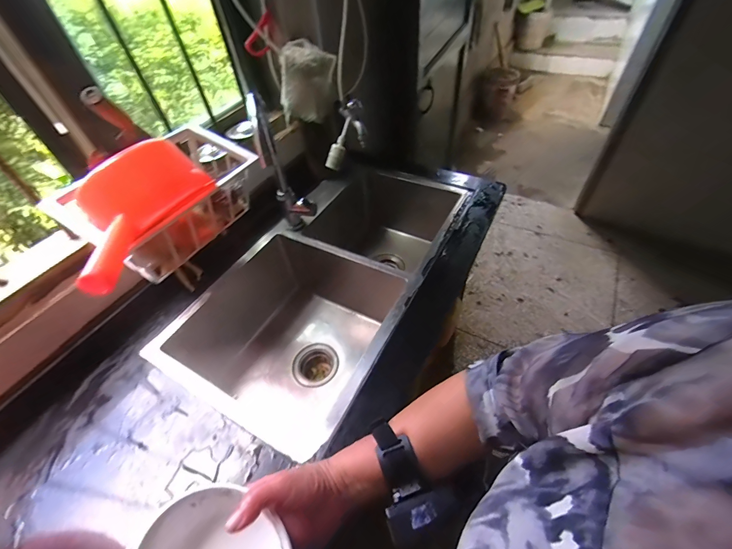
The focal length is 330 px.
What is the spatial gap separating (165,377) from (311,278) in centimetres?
40.8

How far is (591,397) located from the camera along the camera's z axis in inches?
7.99

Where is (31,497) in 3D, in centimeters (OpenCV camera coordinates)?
(-48.1, 32.0, 47.9)

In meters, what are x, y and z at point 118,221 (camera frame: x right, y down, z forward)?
(-0.342, -0.074, 0.461)

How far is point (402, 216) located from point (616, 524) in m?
0.927

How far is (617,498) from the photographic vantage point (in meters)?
0.166

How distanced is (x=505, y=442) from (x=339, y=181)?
2.690 ft

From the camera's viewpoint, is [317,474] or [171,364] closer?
[317,474]

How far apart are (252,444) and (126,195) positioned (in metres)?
0.414

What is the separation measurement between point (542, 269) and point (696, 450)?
1.608 m

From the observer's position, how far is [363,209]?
106.9 cm

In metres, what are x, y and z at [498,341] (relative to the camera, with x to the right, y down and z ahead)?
(0.544, 0.274, 1.367)

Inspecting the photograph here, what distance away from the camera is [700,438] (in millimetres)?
148

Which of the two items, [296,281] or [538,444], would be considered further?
[296,281]

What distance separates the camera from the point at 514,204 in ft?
6.252

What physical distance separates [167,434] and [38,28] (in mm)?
620

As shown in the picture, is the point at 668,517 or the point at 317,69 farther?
the point at 317,69

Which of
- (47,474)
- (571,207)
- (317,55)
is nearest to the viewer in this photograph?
(47,474)

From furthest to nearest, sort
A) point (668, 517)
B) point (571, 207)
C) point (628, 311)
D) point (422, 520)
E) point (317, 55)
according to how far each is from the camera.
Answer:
point (571, 207), point (628, 311), point (317, 55), point (422, 520), point (668, 517)

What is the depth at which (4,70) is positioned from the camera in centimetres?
51.5

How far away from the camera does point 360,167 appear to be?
3.182ft

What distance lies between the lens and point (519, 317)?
1.434 meters

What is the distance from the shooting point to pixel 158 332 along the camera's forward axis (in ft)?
2.154
